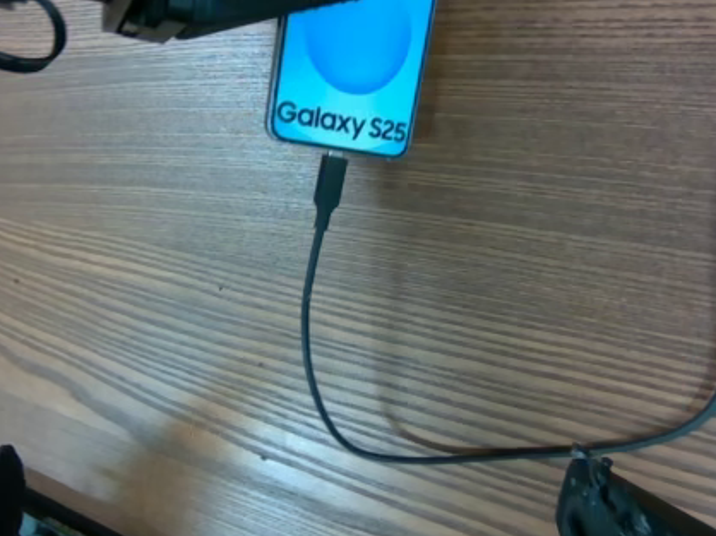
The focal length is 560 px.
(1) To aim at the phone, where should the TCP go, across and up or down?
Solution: 2.5 cm to the right / 6.5 cm up.
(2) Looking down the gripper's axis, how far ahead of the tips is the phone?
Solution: 19.0 cm.
